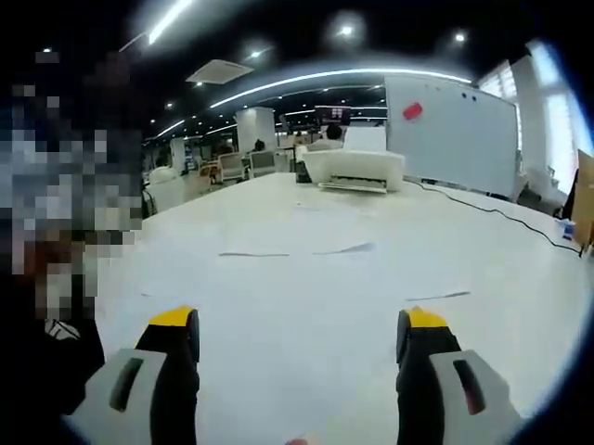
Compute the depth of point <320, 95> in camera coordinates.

about 189.2 in

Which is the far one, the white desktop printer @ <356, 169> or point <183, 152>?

point <183, 152>

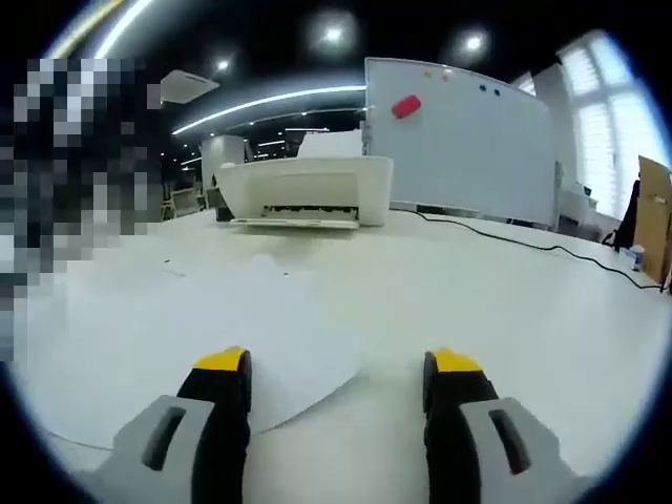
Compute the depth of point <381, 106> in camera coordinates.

about 25.7 in

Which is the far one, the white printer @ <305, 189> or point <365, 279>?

the white printer @ <305, 189>

